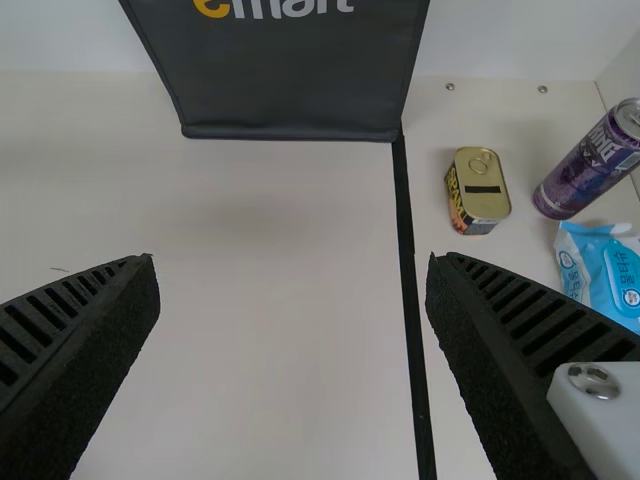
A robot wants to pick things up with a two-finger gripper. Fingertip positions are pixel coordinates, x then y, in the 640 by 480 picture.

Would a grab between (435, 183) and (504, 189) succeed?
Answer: Yes

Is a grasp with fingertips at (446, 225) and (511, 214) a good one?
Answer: Yes

